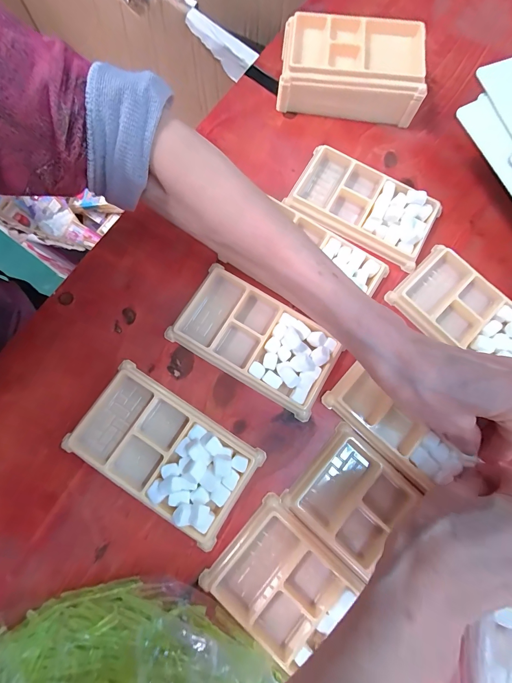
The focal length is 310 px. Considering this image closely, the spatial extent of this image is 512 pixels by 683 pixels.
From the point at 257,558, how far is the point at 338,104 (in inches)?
16.46

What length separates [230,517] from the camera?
0.758 feet

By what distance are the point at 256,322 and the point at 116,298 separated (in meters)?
0.124

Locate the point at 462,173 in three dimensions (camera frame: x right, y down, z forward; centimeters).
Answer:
(20.9, -17.1, 31.0)

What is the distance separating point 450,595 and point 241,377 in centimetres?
17.5

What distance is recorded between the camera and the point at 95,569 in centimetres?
22.0

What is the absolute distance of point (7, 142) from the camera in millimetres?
164

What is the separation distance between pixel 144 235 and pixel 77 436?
18.3 cm

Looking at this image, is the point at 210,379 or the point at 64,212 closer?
the point at 210,379

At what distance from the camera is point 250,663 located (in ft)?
0.649

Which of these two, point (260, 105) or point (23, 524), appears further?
point (260, 105)

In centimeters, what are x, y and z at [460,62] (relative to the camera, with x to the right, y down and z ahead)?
(24.3, -33.1, 36.2)

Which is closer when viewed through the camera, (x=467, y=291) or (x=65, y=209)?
(x=467, y=291)

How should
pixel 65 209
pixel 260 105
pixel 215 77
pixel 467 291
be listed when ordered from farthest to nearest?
pixel 65 209 > pixel 215 77 > pixel 260 105 > pixel 467 291

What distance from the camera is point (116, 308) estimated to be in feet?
0.869

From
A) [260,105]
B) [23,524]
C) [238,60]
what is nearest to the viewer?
[23,524]

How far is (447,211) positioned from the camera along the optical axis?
11.83 inches

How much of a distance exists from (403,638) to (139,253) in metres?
0.311

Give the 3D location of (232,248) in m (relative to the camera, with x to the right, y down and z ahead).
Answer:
(-0.016, -0.062, 0.206)

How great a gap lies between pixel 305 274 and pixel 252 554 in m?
0.206

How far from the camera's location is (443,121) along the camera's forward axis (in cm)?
32.3

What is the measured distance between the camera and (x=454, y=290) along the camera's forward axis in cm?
27.6

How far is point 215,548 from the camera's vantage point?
0.226m
